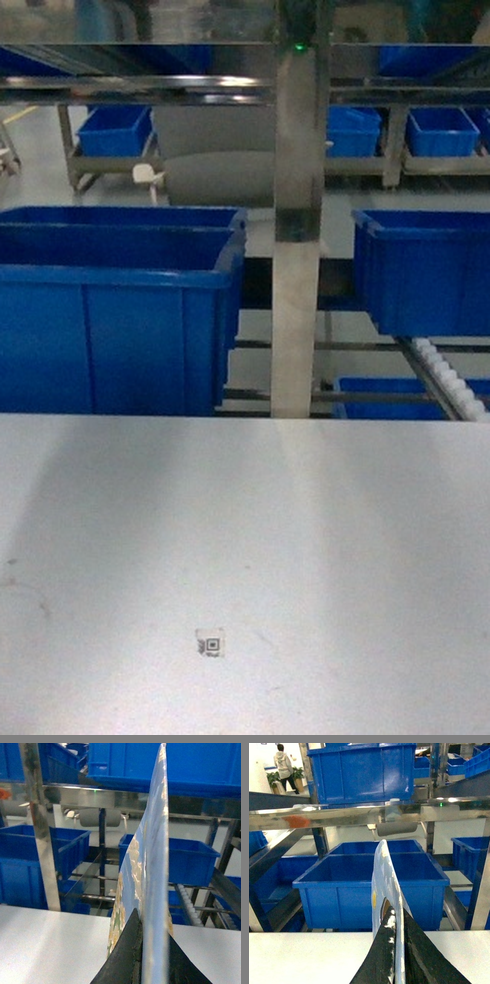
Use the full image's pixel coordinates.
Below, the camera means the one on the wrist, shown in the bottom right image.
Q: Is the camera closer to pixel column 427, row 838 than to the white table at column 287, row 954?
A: nope
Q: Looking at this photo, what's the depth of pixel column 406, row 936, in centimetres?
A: 7.7 cm
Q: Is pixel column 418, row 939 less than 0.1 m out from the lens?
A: yep
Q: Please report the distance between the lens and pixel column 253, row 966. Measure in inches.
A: 20.1 in
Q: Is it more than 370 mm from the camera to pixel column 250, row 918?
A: yep
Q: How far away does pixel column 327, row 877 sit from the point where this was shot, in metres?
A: 0.894 m
